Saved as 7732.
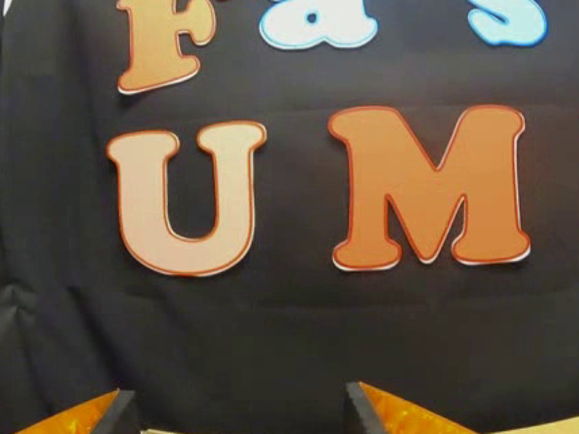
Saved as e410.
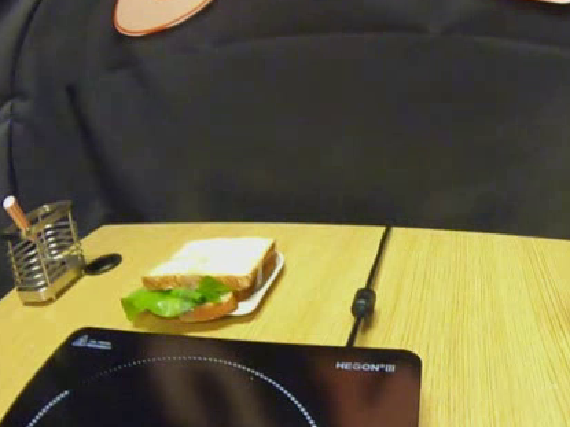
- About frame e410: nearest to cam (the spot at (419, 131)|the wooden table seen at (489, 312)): wooden table seen at (489, 312)
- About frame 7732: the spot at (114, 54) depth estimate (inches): 32.6
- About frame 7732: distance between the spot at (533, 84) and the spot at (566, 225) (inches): 12.2
